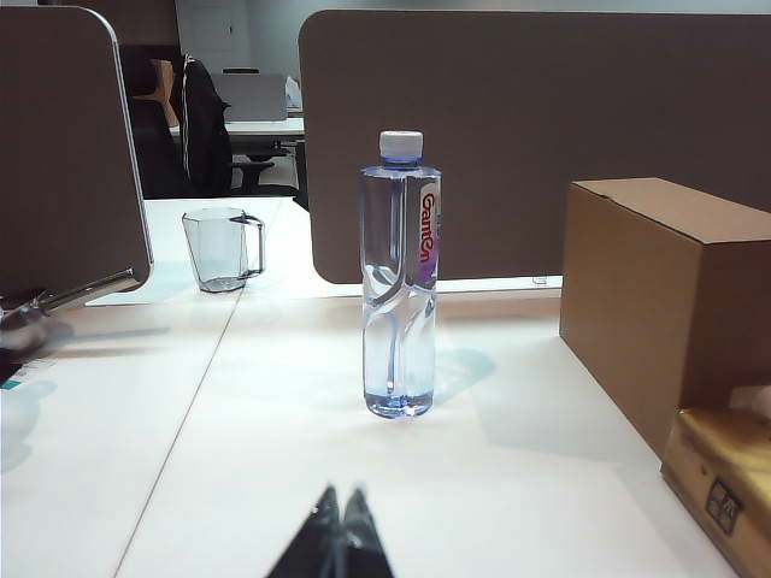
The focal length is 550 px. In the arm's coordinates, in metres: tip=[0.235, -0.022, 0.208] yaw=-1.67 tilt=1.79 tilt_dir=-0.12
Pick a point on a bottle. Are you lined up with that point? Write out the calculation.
Bottle: pixel (400, 276)
Spot straight below the gripper: below the picture
Gap right in the picture ≈ 0.010 m
Gap up in the picture ≈ 0.329 m
Picture right, in the arm's axes = (cos(yaw), sin(yaw)) = (cos(-1.67), sin(-1.67)) = (-0.099, -0.995)
Picture up, in the arm's axes = (-sin(yaw), cos(yaw)) = (0.995, -0.099)
Move = gap right × picture right + gap up × picture up = 0.010 × (-0.099, -0.995) + 0.329 × (0.995, -0.099) = (0.326, -0.043) m
New position = tip + move = (0.235, -0.022) + (0.326, -0.043) = (0.561, -0.065) m
Distance to move = √(0.326² + (-0.043)²) = 0.329 m
Lined up (within 0.02 m)? 0.329 ≥ 0.02, so no
